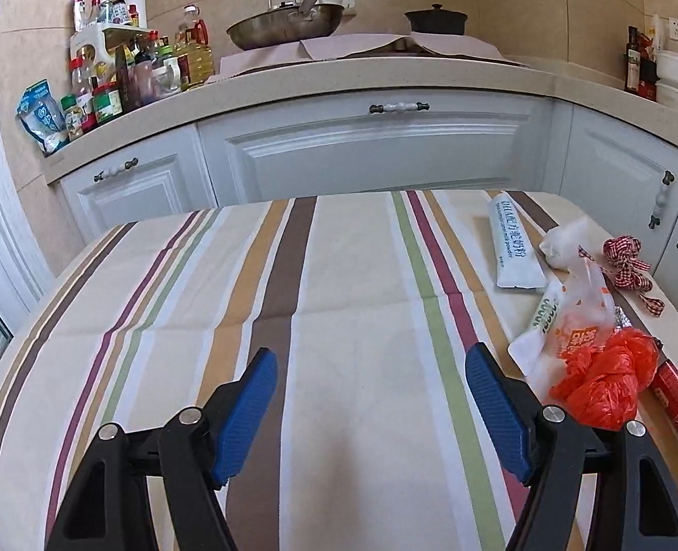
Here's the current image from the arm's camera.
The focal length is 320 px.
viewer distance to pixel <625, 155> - 39.7cm
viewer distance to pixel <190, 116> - 48.8cm
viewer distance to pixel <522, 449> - 6.1cm
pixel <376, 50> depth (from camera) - 51.5cm
